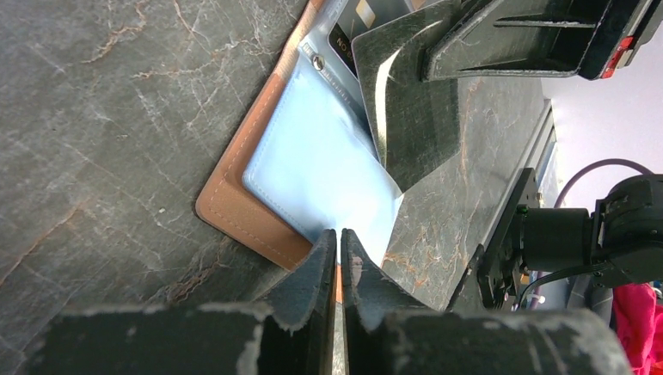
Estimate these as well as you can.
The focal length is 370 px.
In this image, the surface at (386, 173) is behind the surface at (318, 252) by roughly seven centimetres.
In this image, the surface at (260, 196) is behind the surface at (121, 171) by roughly three centimetres.
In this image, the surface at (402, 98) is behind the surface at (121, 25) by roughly seven centimetres.
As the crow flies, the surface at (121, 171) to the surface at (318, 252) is six centimetres.
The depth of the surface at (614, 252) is twenty-nine centimetres.
